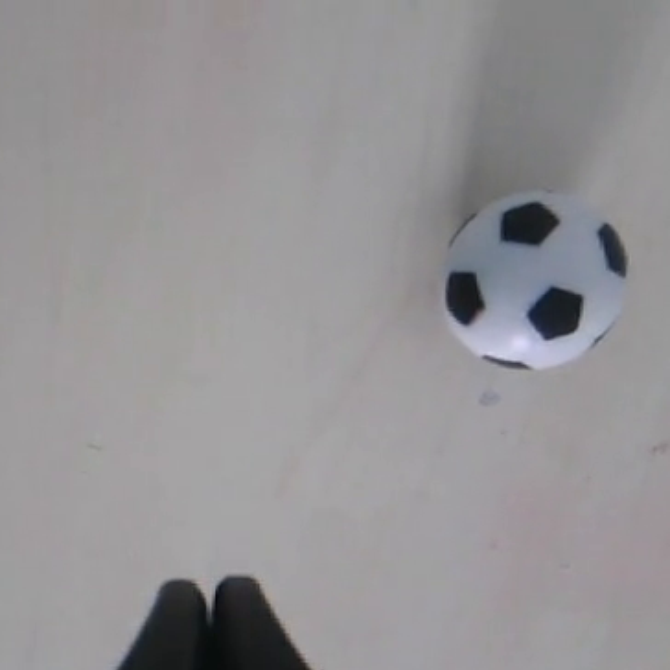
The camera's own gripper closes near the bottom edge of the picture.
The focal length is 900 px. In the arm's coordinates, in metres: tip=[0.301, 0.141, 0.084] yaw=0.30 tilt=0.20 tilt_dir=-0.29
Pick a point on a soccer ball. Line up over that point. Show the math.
Soccer ball: at (532, 284)
Spot straight below the gripper: (144, 361)
Error right in the image ≈ 0.068 m
Error up in the image ≈ 0.028 m
Image right, in the arm's axes = (cos(yaw), sin(yaw)) = (cos(0.30), sin(0.30)) = (0.955, 0.296)
Image up, in the arm's axes = (-sin(yaw), cos(yaw)) = (-0.296, 0.955)
Move = error right × image right + error up × image up = 0.068 × (0.955, 0.296) + 0.028 × (-0.296, 0.955) = (0.057, 0.047) m
Target = tip + move = (0.301, 0.141) + (0.057, 0.047) = (0.358, 0.188) m
Distance to move = √(0.057² + 0.047²) = 0.074 m
Lined up already (within 0.02 m)? 0.074 ≥ 0.02, so no
